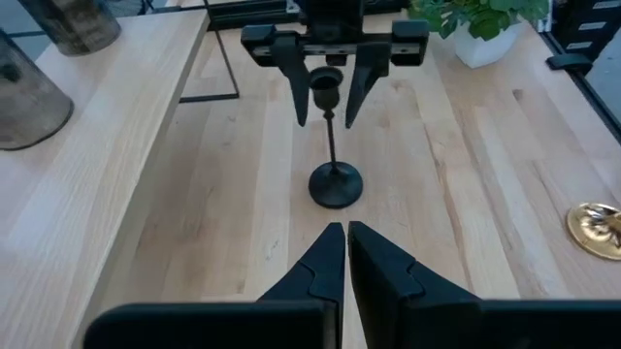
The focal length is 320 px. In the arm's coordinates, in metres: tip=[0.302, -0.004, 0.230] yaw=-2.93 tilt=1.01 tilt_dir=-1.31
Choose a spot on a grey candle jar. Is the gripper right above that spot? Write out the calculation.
Grey candle jar: at (35, 105)
Where the gripper would land: below the image
Offset right in the image ≈ -0.264 m
Offset up in the image ≈ 0.168 m
Image right, in the arm's axes = (cos(yaw), sin(yaw)) = (cos(-2.93), sin(-2.93)) = (-0.978, -0.210)
Image up, in the arm's axes = (-sin(yaw), cos(yaw)) = (0.210, -0.978)
Move = offset right × image right + offset up × image up = -0.264 × (-0.978, -0.210) + 0.168 × (0.210, -0.978) = (0.293, -0.109) m
Goal = tip + move = (0.302, -0.004) + (0.293, -0.109) = (0.595, -0.113) m
Length of the move = √(0.293² + (-0.109)²) = 0.313 m
Lined up (within 0.02 m)? 0.313 ≥ 0.02, so no
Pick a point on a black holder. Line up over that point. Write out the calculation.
Black holder: at (335, 182)
Where the gripper would land: below the image
Offset right in the image ≈ -0.002 m
Offset up in the image ≈ 0.182 m
Image right, in the arm's axes = (cos(yaw), sin(yaw)) = (cos(-2.93), sin(-2.93)) = (-0.978, -0.210)
Image up, in the arm's axes = (-sin(yaw), cos(yaw)) = (0.210, -0.978)
Move = offset right × image right + offset up × image up = -0.002 × (-0.978, -0.210) + 0.182 × (0.210, -0.978) = (0.040, -0.178) m
Goal = tip + move = (0.302, -0.004) + (0.040, -0.178) = (0.342, -0.182) m
Length of the move = √(0.040² + (-0.178)²) = 0.182 m
Lined up before the move (within 0.02 m)? 0.182 ≥ 0.02, so no
